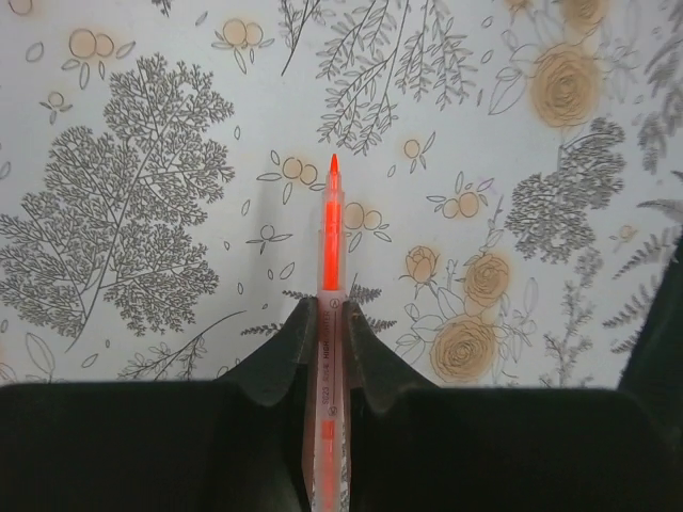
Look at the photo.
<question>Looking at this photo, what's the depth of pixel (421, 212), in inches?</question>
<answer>About 8 inches</answer>
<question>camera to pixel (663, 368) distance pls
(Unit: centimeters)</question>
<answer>About 26 centimeters</answer>
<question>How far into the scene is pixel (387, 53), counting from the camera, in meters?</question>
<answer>About 0.19 meters</answer>
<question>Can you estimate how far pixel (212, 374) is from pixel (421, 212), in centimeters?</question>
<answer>About 13 centimeters</answer>
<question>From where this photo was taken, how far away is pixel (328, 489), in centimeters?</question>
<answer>About 17 centimeters</answer>
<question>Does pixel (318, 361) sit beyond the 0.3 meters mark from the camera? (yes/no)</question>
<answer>No</answer>
